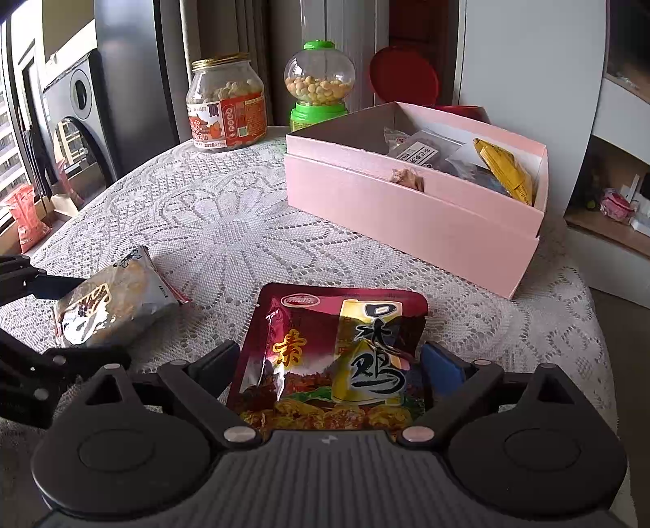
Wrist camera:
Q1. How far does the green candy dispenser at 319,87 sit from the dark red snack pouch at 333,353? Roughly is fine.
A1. roughly 11 in

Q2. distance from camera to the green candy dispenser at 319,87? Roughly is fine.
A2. roughly 11 in

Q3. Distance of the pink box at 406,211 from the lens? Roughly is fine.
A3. roughly 7 in

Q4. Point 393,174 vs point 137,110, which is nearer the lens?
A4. point 393,174

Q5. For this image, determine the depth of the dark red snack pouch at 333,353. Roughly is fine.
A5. roughly 5 in

